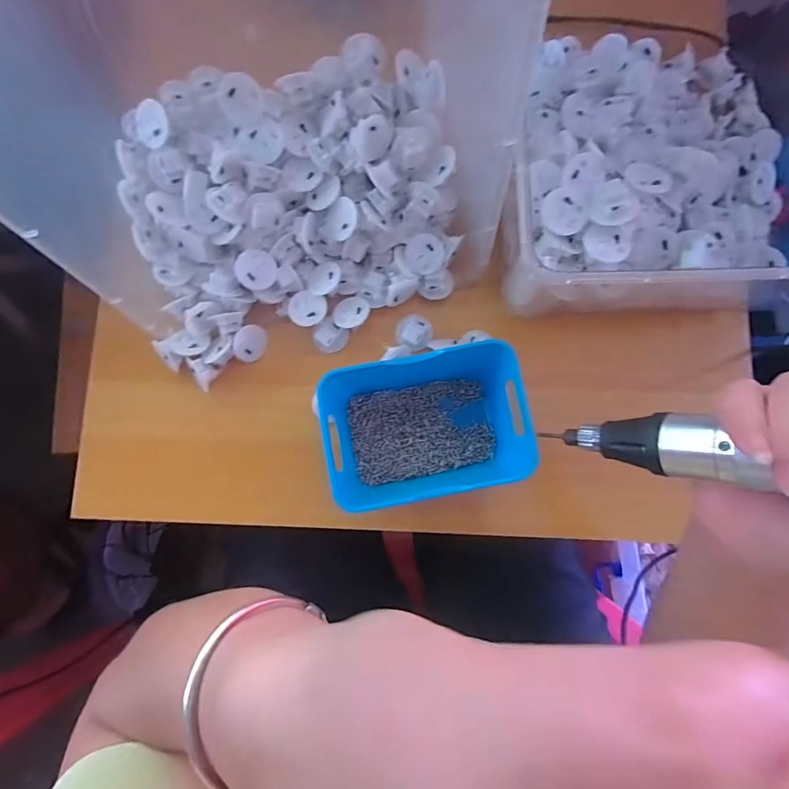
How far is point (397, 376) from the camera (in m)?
0.318
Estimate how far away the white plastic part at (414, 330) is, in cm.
38.6
